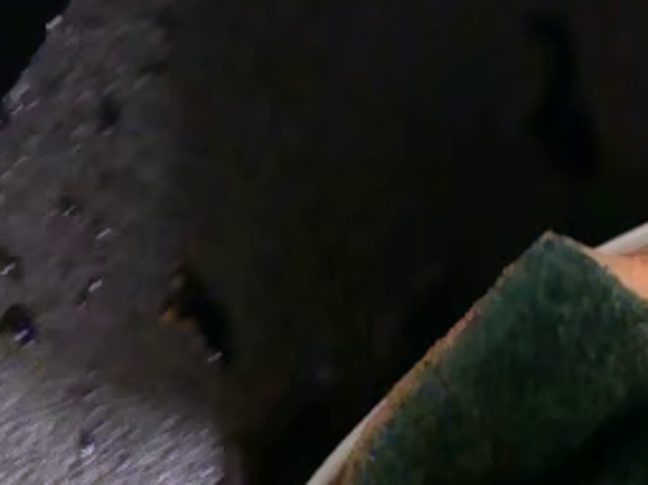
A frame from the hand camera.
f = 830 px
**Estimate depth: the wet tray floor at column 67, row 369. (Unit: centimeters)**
10.6 cm

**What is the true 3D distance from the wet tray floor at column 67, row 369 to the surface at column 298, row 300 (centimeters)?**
3.1 cm

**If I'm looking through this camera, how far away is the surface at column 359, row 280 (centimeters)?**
10.1 cm

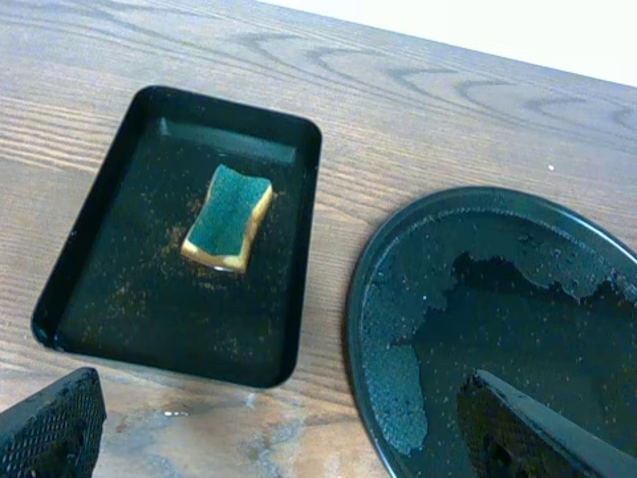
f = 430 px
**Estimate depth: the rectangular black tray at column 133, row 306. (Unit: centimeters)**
33.1 cm

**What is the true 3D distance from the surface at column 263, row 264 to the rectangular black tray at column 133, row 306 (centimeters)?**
11.3 cm

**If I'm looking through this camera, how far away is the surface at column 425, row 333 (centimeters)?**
38.5 cm

